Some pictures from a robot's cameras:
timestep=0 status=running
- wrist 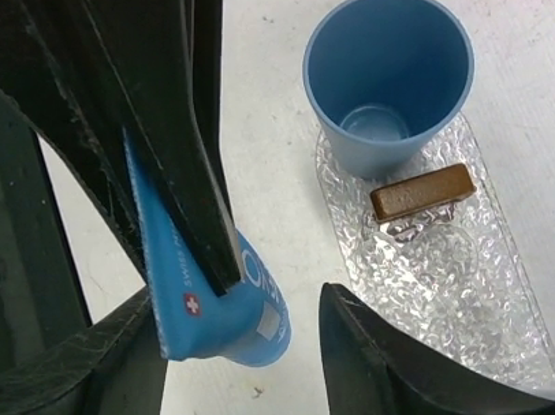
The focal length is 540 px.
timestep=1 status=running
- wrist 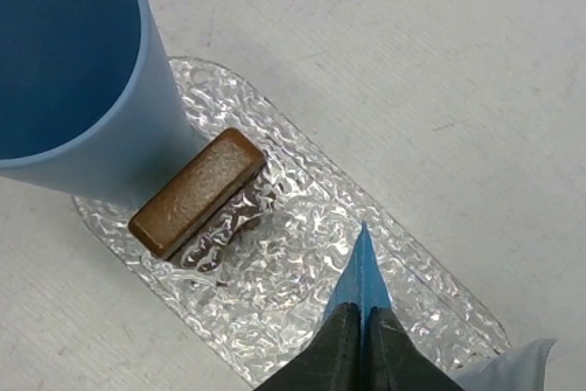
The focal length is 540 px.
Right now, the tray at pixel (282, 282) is 5.7 in from the gripper tips.
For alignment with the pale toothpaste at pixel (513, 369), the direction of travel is right.
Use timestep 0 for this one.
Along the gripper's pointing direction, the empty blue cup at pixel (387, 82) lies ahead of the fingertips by 9.1 in.
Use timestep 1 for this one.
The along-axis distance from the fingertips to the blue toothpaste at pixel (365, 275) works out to 0.3 in.
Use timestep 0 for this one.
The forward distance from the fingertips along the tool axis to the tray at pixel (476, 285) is 5.1 in.
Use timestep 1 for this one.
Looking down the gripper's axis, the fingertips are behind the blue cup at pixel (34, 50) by 4.9 in.
